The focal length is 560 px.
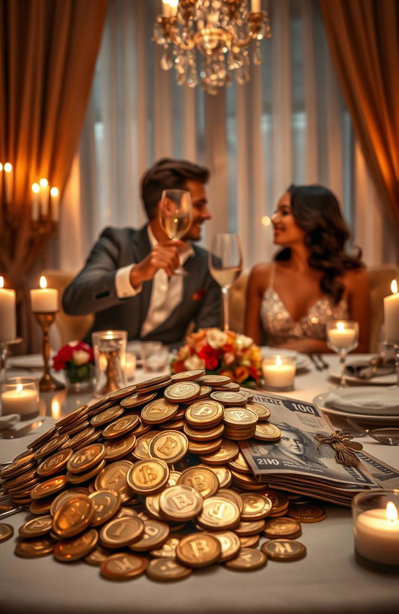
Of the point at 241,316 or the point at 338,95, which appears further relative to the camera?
the point at 338,95

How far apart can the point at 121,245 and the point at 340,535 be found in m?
2.30

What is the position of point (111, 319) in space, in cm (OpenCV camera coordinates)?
(-42, 6, 270)

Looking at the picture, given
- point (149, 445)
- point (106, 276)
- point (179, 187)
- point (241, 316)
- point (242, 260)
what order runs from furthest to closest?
1. point (241, 316)
2. point (179, 187)
3. point (106, 276)
4. point (242, 260)
5. point (149, 445)

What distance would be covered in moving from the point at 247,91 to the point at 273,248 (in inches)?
44.6

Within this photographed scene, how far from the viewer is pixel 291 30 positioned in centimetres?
396

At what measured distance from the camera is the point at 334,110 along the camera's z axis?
3.99 metres

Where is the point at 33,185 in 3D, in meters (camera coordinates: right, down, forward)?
(-1.04, -0.76, 3.53)

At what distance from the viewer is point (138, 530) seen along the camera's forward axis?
0.61 m

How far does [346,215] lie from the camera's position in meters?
4.08

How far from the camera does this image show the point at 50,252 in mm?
4035

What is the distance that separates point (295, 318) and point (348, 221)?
1323 millimetres

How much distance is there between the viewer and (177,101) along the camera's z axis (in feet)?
13.2

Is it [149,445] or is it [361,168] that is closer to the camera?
[149,445]

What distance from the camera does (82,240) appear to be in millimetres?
4055

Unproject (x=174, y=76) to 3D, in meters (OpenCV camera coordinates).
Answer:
(-0.17, -1.63, 3.99)

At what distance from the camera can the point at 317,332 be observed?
292 cm

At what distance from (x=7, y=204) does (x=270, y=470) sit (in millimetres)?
3409

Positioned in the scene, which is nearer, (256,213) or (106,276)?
(106,276)

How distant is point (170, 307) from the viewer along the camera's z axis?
283 cm

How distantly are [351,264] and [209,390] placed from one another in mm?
2380

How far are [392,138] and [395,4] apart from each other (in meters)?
0.88

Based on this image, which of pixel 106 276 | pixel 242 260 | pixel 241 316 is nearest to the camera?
pixel 242 260
